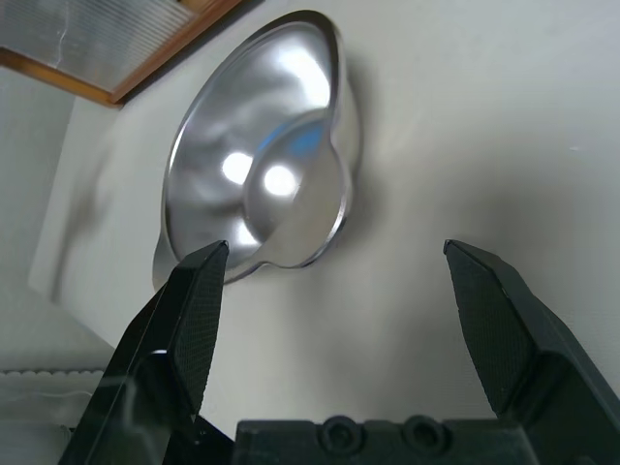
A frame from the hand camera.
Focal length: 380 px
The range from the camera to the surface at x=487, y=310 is 3.3 in.
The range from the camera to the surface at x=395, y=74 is 6.5 in.
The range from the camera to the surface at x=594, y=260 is 3.9 in.
